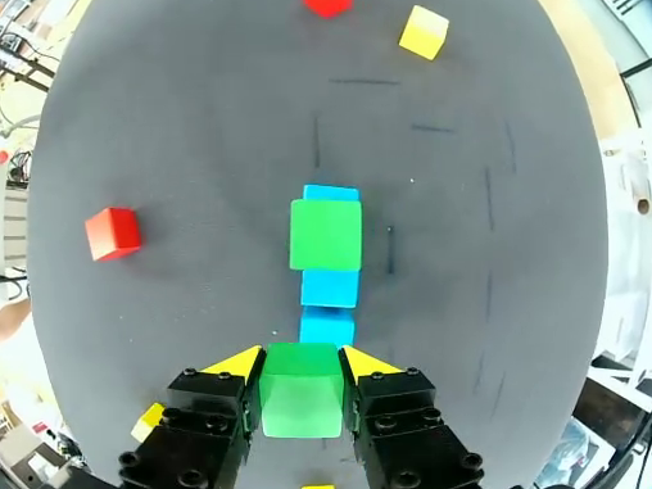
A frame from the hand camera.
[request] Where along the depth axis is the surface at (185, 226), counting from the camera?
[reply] about 169 mm
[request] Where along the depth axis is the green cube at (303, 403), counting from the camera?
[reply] about 81 mm
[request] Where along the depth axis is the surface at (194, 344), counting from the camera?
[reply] about 171 mm
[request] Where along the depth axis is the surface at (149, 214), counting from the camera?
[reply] about 168 mm
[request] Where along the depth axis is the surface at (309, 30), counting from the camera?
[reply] about 166 mm
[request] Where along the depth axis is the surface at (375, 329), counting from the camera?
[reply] about 173 mm
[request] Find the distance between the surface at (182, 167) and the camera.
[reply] about 167 mm
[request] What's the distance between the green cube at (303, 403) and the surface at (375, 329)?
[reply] about 100 mm
